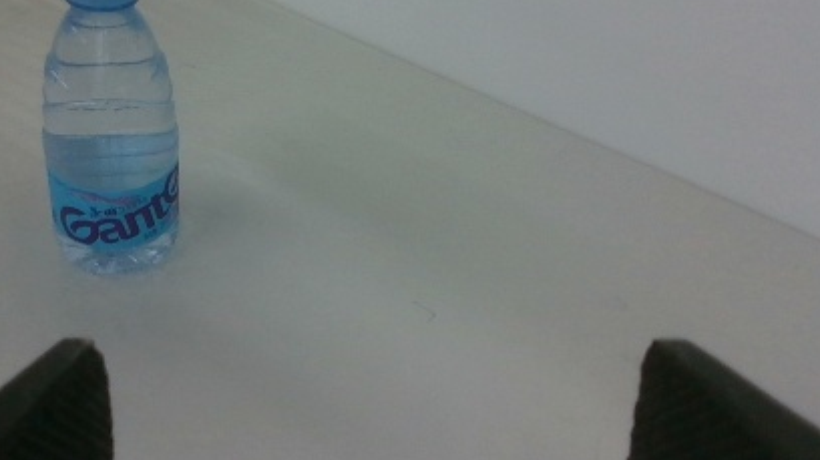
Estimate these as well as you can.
The approach depth from the fingertips to the bottle is about 29 centimeters.
With respect to the gripper tips, the lateral displacement of the bottle is 11 centimeters to the left.
